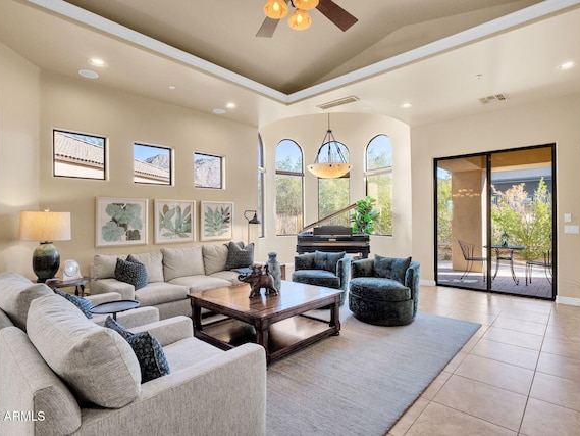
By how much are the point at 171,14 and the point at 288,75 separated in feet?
6.66

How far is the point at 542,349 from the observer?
10.8 feet

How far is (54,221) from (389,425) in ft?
13.0

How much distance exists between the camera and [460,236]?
6225 millimetres

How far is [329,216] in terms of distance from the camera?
787 cm

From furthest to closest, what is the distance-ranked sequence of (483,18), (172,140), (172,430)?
(172,140) → (483,18) → (172,430)

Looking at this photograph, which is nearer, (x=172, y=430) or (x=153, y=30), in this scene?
(x=172, y=430)

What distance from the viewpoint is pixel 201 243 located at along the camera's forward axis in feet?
19.2

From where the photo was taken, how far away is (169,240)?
17.8 ft

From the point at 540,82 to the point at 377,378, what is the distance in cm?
461

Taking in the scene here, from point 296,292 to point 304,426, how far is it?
5.71ft

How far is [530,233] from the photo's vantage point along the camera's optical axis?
18.0ft

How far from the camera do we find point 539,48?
3.52 metres

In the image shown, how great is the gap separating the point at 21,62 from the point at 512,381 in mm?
6138

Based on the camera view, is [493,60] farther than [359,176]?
No

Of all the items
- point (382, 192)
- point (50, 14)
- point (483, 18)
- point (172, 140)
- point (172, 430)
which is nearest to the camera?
point (172, 430)

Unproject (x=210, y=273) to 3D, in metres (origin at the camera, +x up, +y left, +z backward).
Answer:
(-0.91, 1.30, -5.30)

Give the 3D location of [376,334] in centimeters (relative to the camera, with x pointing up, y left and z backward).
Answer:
(-138, -103, -375)

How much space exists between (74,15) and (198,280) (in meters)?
3.35

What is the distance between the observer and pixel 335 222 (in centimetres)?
896

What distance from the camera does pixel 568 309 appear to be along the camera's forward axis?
4.69 m

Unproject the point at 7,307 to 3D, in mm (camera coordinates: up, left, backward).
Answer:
(-562, 1767, -2047)

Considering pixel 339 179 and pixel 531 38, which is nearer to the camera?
pixel 531 38
